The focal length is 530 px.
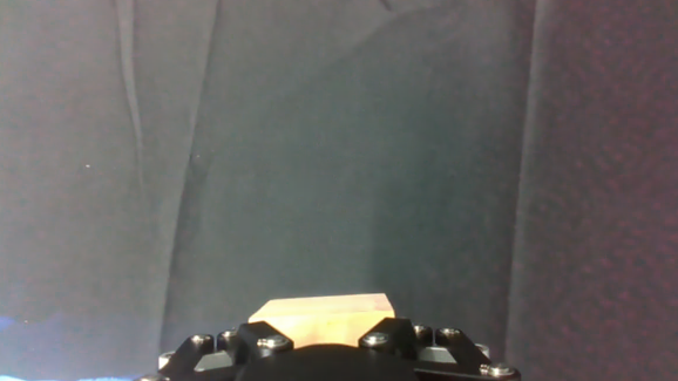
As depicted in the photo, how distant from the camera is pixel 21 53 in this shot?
0.358 metres

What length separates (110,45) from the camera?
0.355 meters

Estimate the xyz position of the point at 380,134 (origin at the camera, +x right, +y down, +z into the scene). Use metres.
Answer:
(0.027, -0.036, 0.341)

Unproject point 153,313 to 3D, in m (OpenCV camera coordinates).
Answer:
(-0.118, 0.078, 0.339)

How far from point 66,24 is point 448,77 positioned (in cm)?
26.0

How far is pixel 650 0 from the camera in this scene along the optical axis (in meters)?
0.337

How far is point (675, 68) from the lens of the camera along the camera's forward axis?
33.2 centimetres

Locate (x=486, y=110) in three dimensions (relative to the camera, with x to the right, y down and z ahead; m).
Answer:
(0.094, -0.051, 0.338)

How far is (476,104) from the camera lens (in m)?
0.338

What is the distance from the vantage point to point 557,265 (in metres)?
0.327

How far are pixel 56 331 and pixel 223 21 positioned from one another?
228 millimetres

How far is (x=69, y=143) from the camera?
35.2 cm

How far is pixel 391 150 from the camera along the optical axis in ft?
1.113

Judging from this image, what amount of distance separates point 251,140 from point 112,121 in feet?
0.310

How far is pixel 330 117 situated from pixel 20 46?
217 mm

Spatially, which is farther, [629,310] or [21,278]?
[21,278]

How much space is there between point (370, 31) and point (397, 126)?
66mm

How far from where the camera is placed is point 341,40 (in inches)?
13.66

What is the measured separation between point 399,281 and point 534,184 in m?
0.104
